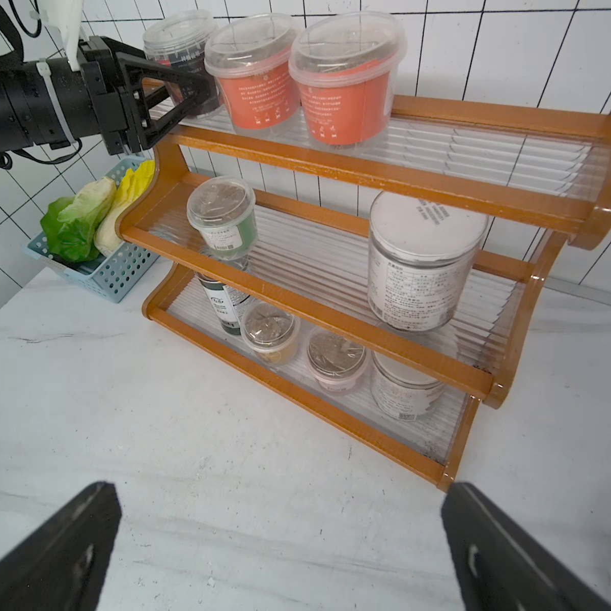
Distance and direction, both horizontal and vertical, from the gripper's aim to the large jar at x=424, y=236?
[A] left: 10 centimeters, up: 2 centimeters [B] right: 10 centimeters, up: 2 centimeters
Answer:
B
What advance is still needed to bring the fingertips level with the large jar at x=424, y=236?
[A] 12 centimeters [B] 5 centimeters [C] 18 centimeters [D] 8 centimeters
Answer:
C
